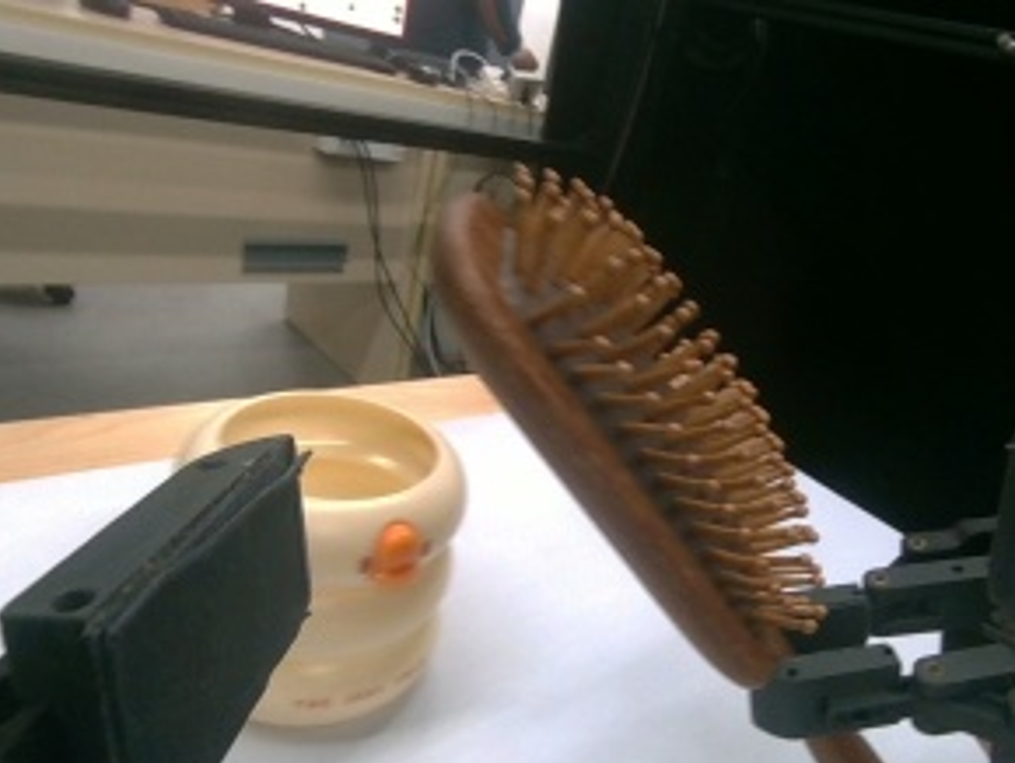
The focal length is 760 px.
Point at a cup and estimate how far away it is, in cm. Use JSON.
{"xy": [383, 474], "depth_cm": 29.9}
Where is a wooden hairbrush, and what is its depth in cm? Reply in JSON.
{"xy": [631, 404], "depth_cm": 15.3}
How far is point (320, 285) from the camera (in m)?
1.947
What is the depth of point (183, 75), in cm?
118.6
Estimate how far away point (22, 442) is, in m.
0.420
